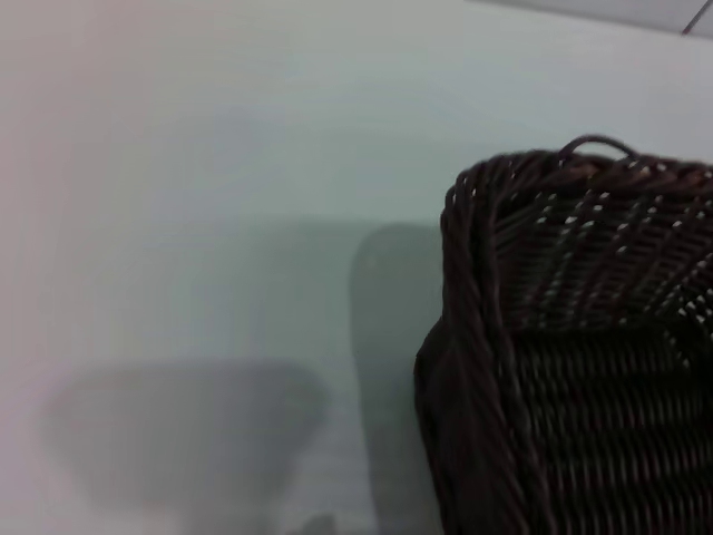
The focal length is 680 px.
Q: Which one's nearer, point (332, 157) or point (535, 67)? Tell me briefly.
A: Point (332, 157) is closest.
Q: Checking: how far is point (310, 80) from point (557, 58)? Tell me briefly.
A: About 17.4 cm.
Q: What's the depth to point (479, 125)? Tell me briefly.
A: Roughly 40.9 cm from the viewpoint.
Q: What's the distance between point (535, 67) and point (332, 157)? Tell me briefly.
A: The distance is about 16.4 cm.
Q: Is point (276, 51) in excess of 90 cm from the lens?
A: No
